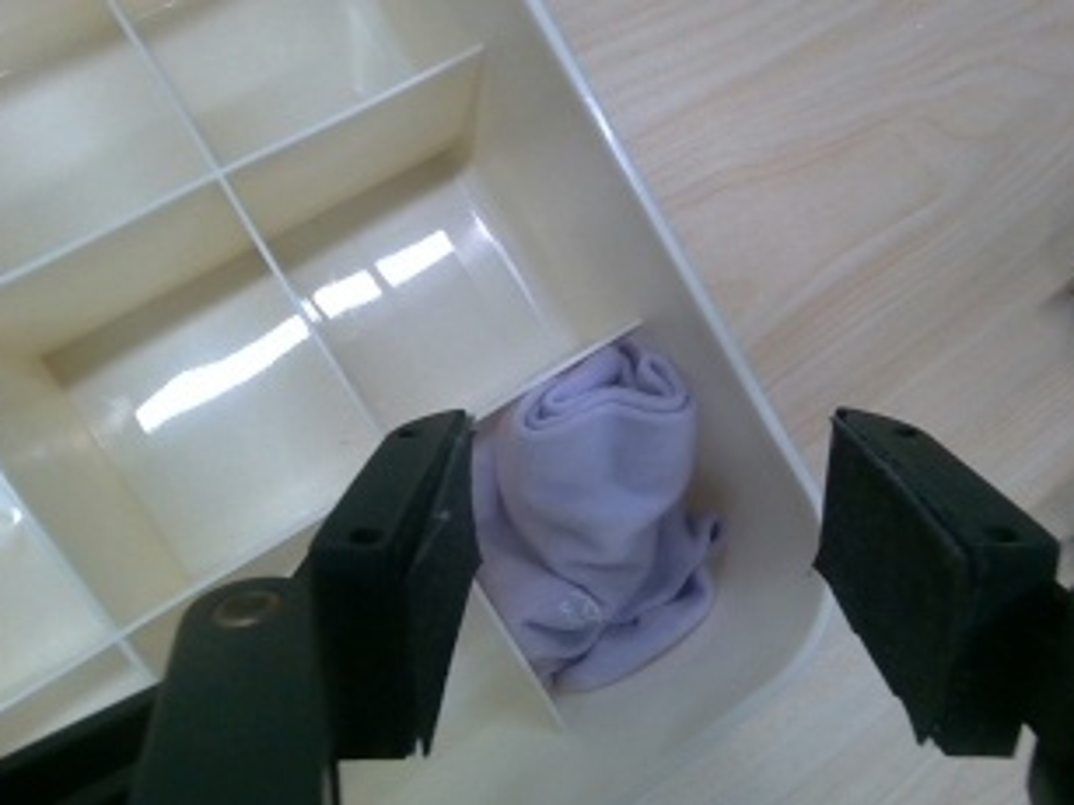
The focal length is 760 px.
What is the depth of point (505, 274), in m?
0.20
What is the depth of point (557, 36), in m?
0.13
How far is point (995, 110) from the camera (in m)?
0.24
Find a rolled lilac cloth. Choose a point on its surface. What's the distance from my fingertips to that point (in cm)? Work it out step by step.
Where the fingertips would meet: at (642, 470), depth ≈ 11.4 cm
Rolled lilac cloth: at (606, 509), depth ≈ 15.8 cm
Ahead = object depth - fingertip depth = 15.8 - 11.4 = 4.4 cm
Right of the fingertips ≈ -0.4 cm
Down from the fingertips ≈ 1.1 cm
Distance = √(ahead² + right² + down²) = √(4.4² + (-0.4)² + 1.1²) = 4.6 cm
